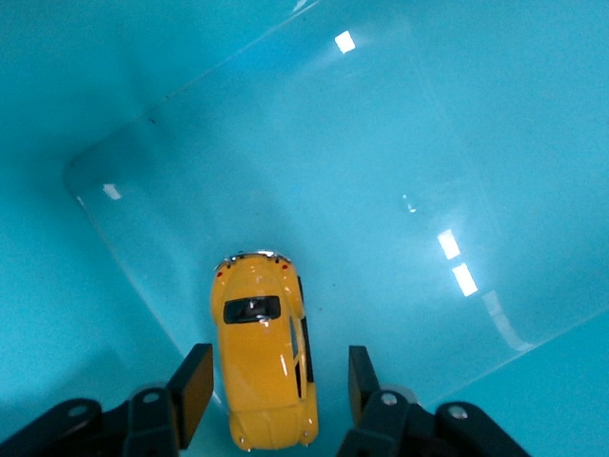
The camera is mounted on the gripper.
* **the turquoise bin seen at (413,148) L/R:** Right
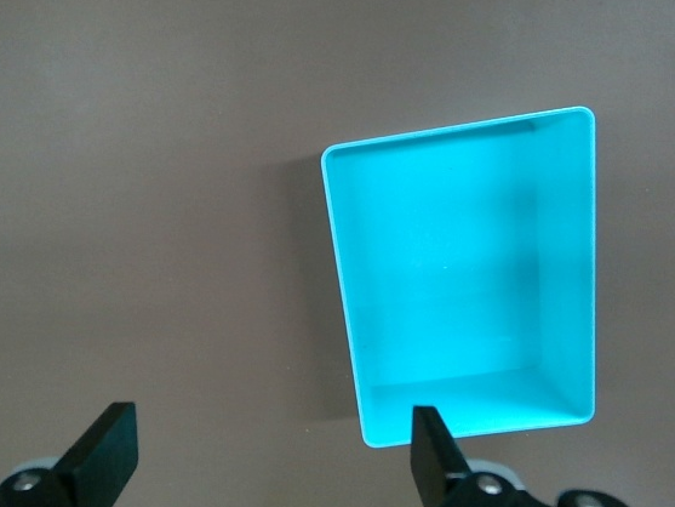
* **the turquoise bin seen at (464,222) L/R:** Right
